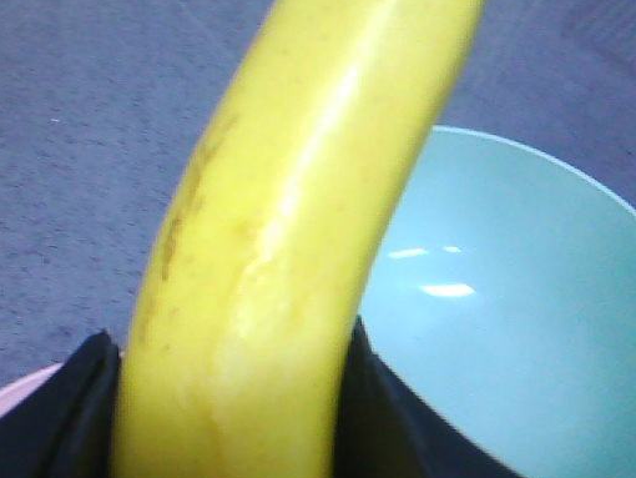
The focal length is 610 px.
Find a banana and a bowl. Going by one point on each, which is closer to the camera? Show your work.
Banana: pixel (282, 207), depth ≈ 9.9 cm
Bowl: pixel (499, 303), depth ≈ 34.7 cm
Depths: 9.9 < 34.7
Closer to the camera: banana
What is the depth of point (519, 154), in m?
0.323
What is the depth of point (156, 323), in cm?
9.9
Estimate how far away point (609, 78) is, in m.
0.570
